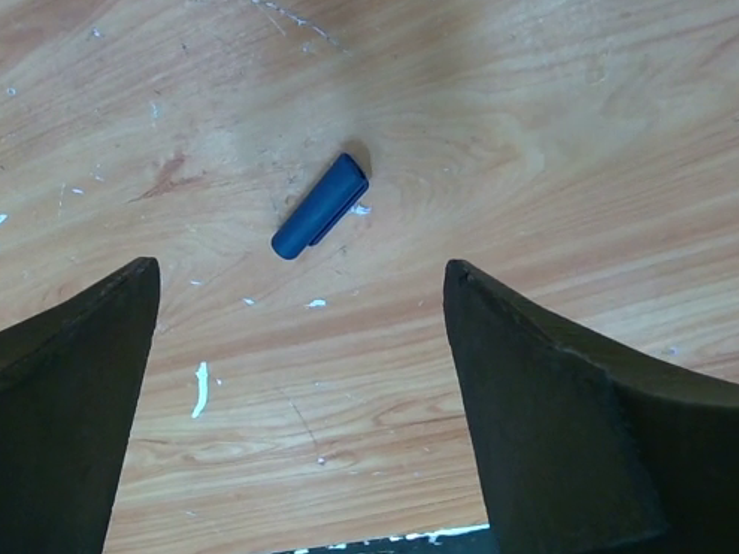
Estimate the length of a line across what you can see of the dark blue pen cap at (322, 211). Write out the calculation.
True span ≈ 1.2 cm
Edges: (306, 198), (334, 222)
Span in the image = √((334 - 306)² + (222 - 198)²) = 37 px
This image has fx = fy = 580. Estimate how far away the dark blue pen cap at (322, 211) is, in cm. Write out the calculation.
Depth = focal length × true span / span in the image = 580 × 1.2 / 37 = 18.8 cm
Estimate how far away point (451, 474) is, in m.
0.247
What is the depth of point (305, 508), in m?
0.271
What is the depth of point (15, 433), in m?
0.074
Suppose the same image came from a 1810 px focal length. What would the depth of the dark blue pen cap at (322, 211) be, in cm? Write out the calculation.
Depth = focal length × true span / span in the image = 1810 × 1.2 / 37 = 58.7 cm
